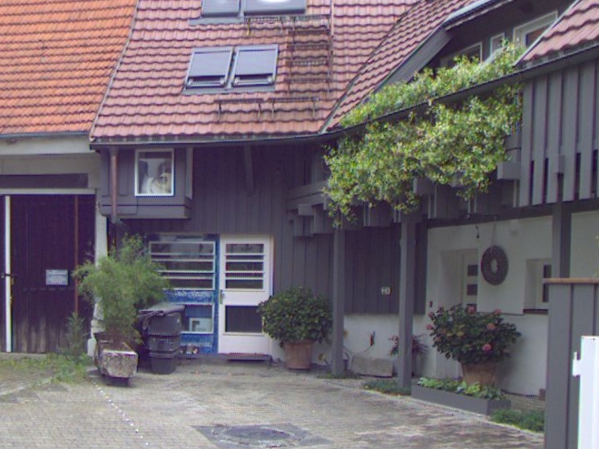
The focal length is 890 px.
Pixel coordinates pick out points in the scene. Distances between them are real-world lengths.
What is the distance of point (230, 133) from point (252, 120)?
1.70ft

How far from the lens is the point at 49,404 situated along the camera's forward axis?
951 cm

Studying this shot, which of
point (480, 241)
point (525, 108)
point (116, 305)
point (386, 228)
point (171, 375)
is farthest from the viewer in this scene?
point (386, 228)

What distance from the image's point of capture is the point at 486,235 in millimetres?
13960

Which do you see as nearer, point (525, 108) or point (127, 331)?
point (525, 108)

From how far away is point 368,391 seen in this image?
11824 millimetres

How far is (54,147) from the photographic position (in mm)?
15448

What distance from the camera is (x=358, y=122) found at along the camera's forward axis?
13.2 meters

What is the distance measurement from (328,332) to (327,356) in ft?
1.20

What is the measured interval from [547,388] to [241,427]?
3620mm

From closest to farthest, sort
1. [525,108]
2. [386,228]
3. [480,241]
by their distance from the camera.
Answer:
[525,108] < [480,241] < [386,228]

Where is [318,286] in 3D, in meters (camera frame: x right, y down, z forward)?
(0.27, 1.00, 15.39)

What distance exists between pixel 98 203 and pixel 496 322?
21.0ft

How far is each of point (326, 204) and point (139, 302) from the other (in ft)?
10.8

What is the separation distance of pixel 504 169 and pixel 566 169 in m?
0.70

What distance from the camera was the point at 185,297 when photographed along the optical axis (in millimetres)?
15781

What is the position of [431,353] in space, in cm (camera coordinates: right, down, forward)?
(207, 202, 1510)

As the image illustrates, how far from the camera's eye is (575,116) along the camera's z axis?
9.38 meters

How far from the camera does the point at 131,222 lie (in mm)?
15623

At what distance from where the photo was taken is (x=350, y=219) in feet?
45.5

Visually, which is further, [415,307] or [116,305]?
[415,307]

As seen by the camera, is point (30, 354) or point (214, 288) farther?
point (214, 288)

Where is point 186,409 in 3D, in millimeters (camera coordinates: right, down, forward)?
(-1300, 2048, 10189)
